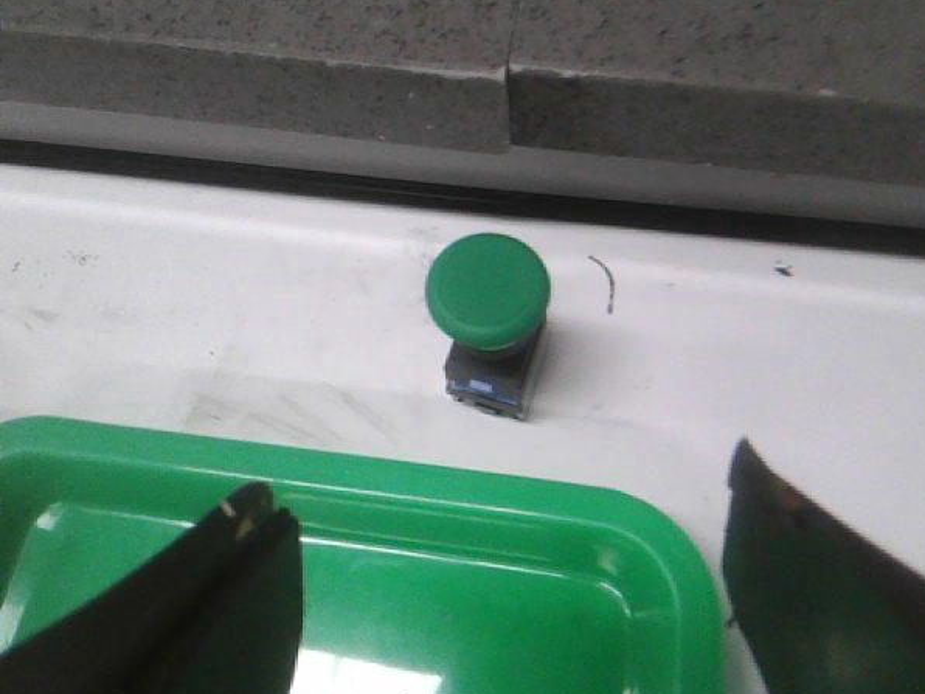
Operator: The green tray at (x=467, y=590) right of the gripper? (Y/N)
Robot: N
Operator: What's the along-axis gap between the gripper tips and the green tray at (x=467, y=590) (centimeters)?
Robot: 11.4
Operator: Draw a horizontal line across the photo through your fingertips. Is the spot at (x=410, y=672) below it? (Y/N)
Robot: Y
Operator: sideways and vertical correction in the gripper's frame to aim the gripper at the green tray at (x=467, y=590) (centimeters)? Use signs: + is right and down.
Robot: [-1.2, 10.5]
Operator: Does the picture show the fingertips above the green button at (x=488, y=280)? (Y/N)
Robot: N
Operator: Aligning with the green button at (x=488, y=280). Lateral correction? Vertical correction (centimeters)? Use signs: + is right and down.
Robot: [-0.5, -0.2]
